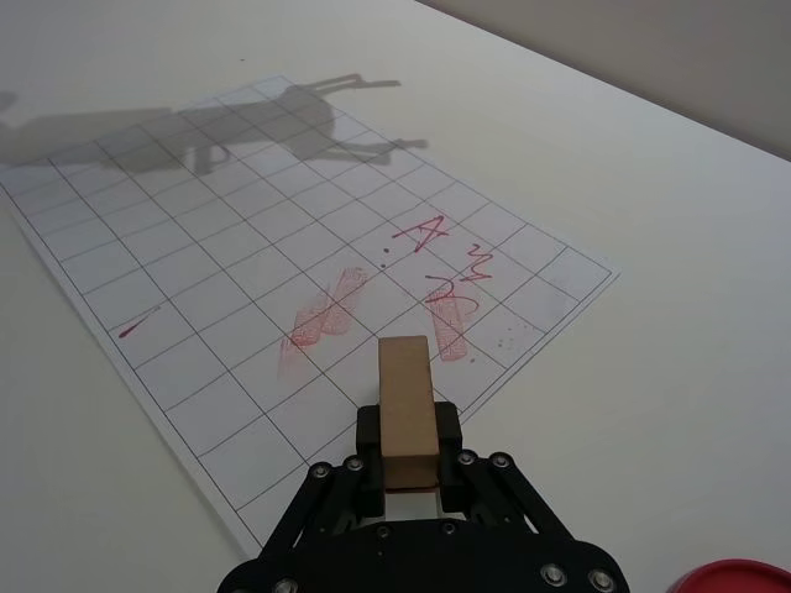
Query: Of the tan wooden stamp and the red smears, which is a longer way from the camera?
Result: As for the tan wooden stamp and the red smears, the farther away is the red smears.
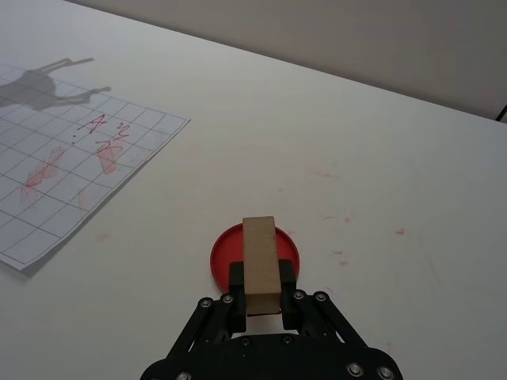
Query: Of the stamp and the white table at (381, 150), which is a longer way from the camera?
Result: As for the stamp and the white table, the farther away is the white table.
